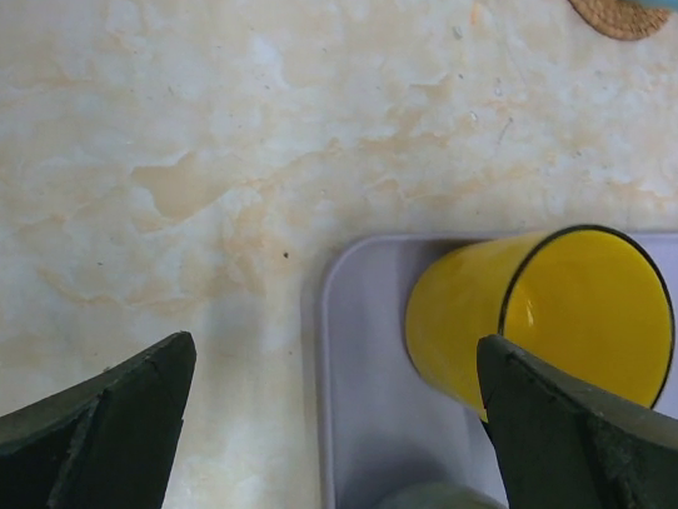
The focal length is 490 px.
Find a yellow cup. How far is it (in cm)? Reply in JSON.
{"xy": [578, 295], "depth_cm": 23.7}
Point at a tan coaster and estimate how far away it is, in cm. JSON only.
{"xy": [622, 20], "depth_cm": 30.6}
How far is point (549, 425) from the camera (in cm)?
9.9
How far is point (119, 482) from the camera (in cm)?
10.0
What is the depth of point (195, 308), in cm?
22.4
